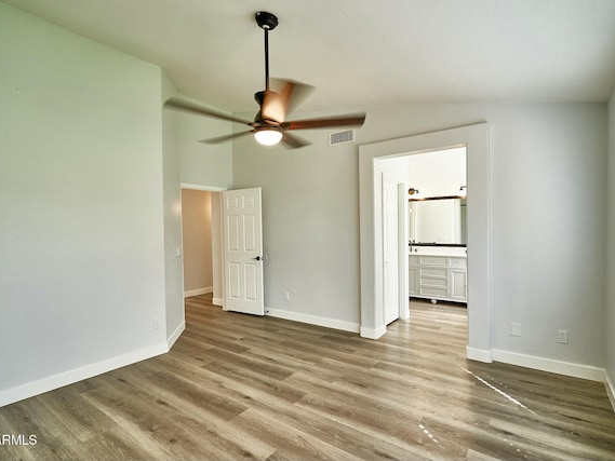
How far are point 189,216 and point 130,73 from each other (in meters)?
3.80

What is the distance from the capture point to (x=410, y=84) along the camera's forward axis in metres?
3.11

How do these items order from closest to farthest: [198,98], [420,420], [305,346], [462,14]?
[462,14], [420,420], [305,346], [198,98]

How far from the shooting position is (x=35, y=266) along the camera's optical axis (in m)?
2.77

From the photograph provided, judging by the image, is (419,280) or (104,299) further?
(419,280)

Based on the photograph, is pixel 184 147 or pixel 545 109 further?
pixel 184 147

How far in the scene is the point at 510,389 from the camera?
2783 millimetres

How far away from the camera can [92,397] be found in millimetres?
2693

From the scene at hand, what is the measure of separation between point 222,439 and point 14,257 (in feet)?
7.57

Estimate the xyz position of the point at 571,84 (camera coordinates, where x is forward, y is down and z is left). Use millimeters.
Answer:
(2580, -1183, -2138)

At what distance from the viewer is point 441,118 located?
11.7 ft

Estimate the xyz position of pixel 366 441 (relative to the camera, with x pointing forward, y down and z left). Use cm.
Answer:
(212, 141, -40)

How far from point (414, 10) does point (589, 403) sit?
3.25 m

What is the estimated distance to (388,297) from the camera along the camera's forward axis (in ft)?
15.1

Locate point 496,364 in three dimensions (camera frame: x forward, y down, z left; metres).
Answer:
(3.29, 1.39, -1.96)

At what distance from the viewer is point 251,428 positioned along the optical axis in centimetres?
227

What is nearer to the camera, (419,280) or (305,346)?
(305,346)

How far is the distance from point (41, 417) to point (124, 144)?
2.55 meters

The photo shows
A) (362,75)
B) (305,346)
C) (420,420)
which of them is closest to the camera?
(420,420)

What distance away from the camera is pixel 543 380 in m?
2.94

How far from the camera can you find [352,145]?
426 cm

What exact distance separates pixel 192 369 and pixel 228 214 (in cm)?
279

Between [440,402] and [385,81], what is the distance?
2.94 meters
